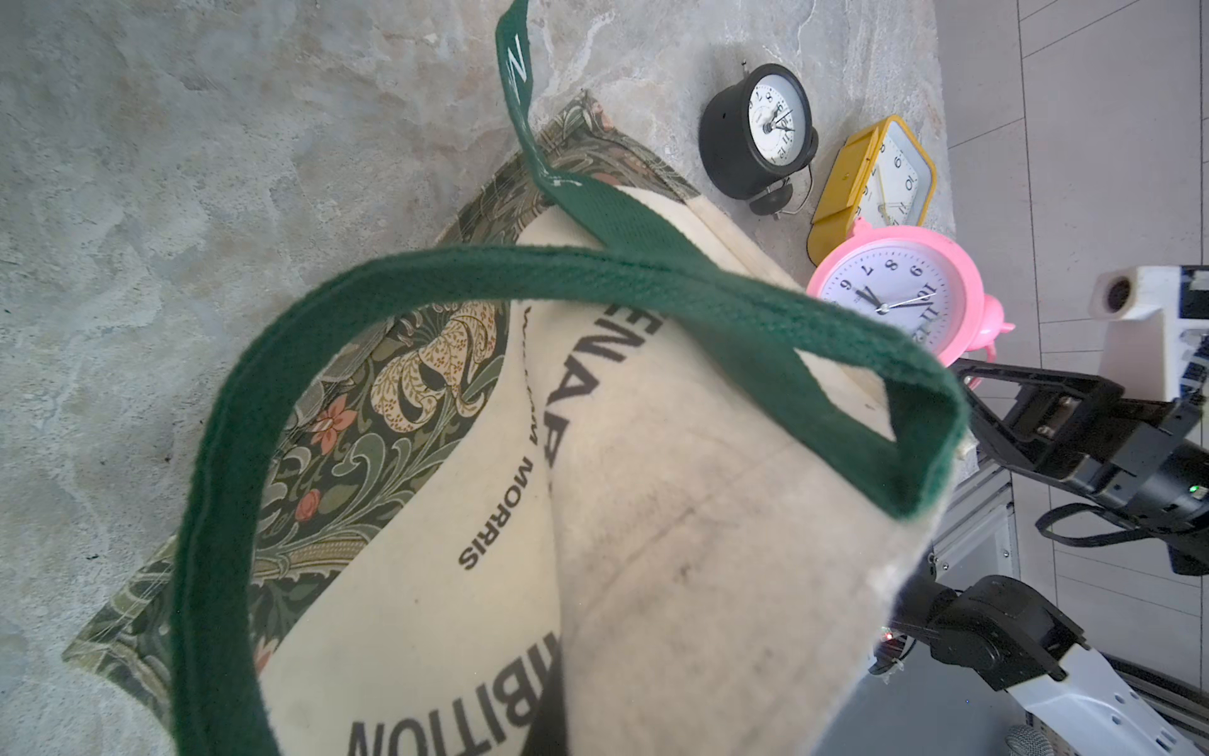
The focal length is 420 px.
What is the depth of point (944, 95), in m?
0.598
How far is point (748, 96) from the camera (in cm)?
35.4
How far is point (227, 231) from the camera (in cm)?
24.0
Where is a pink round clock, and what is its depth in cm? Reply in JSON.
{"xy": [900, 274], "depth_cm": 32.9}
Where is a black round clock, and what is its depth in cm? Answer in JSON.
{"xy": [757, 137], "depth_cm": 36.7}
